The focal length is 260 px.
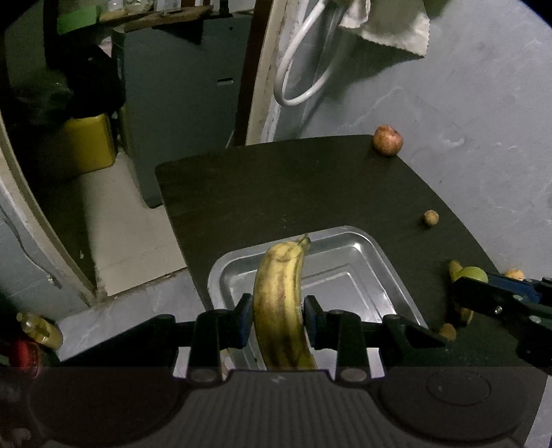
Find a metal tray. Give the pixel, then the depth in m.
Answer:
[373, 261], 0.298 m

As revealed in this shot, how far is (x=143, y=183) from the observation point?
40.64 inches

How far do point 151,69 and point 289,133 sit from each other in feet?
1.808

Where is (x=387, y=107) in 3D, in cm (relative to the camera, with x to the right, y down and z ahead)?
(24.0, -29.3, 48.1)

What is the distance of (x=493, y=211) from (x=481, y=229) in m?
0.048

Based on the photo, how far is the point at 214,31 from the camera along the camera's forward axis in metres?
0.679

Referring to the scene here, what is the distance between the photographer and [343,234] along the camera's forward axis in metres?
0.301

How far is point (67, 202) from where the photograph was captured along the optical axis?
106.6cm

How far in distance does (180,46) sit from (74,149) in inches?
36.40

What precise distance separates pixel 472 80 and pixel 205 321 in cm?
53.3

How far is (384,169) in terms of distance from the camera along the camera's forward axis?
1.487ft

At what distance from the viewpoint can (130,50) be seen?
1.804ft

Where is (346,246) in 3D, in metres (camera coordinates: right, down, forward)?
(0.082, 0.010, 0.309)

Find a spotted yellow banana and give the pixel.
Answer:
[279, 302]

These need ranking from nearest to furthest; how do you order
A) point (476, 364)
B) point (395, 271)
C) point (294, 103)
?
point (476, 364), point (395, 271), point (294, 103)

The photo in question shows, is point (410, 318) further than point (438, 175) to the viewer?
No

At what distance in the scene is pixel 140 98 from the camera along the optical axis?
28.37 inches

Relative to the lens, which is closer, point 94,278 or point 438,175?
point 438,175

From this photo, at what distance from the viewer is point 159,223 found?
114.6 centimetres

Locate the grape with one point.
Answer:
(474,273)
